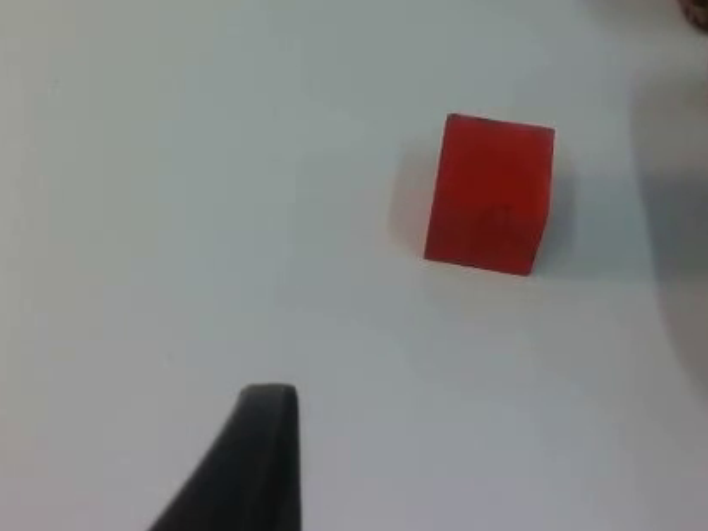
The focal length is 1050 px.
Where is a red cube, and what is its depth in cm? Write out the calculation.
Pixel: (492, 189)
Opposite edges: (480, 267), (504, 123)
Apparent span = sqrt((504 - 480)^2 + (267 - 123)^2) = 146 px
True span ≈ 6.6 cm
Depth = focal length * true span / apparent span = 1050 * 6.6 / 146 = 47.5 cm
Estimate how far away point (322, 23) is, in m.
0.57
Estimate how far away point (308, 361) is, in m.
0.45
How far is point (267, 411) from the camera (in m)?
0.11
